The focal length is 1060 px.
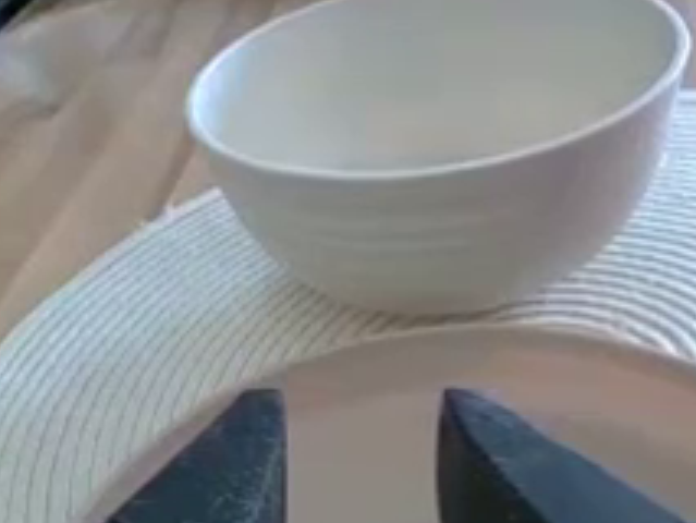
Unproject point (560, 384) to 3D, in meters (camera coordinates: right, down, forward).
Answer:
(0.055, 0.032, 0.284)

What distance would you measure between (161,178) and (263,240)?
0.498 feet

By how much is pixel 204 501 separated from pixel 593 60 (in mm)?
302

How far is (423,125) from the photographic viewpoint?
393mm

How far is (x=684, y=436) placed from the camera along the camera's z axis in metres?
0.263

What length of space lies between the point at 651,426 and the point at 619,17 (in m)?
0.140

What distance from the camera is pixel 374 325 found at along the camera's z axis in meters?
0.333

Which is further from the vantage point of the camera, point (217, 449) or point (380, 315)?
point (380, 315)

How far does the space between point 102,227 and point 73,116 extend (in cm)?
12.5

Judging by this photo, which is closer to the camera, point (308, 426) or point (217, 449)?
point (217, 449)

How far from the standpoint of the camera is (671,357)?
27.1 centimetres

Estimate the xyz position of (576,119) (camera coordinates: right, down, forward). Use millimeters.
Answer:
(76, -47, 362)

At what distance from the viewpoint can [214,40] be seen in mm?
583

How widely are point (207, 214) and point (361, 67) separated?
0.084m

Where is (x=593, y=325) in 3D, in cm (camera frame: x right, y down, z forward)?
(7.1, 1.9, 31.7)

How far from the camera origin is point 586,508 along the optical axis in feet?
0.259

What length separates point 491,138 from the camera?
1.269 feet

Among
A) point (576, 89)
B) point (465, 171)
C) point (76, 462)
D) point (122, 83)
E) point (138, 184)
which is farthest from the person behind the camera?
point (122, 83)

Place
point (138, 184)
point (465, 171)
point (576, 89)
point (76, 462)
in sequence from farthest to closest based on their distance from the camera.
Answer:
point (138, 184) → point (576, 89) → point (76, 462) → point (465, 171)

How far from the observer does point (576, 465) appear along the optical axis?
8.8 centimetres

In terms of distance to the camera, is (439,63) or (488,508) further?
(439,63)

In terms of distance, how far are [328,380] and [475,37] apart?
148 mm

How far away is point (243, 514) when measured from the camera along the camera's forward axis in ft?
0.250
